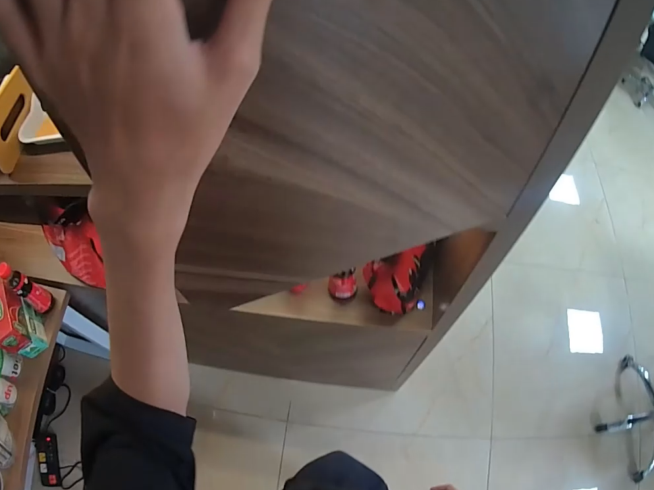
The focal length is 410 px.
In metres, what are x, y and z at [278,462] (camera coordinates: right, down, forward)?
(-0.192, 0.829, 1.379)

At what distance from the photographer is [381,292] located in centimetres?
81.6

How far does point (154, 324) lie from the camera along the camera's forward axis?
0.723 ft

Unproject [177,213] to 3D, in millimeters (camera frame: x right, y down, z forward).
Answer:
(-67, -14, 171)

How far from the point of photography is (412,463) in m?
1.37

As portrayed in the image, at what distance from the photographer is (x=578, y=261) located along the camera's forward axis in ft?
5.80

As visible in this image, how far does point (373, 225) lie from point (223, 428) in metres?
1.43

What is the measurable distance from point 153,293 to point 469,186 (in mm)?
281

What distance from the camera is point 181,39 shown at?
11.8 cm

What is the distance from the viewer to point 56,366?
143.6 cm

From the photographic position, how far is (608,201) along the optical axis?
199.6cm

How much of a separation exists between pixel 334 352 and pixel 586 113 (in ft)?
3.01

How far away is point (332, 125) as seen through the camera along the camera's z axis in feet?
0.77

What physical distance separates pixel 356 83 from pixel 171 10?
125 mm

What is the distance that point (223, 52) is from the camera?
134mm

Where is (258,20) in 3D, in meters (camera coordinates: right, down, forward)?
(-0.026, -0.085, 0.134)
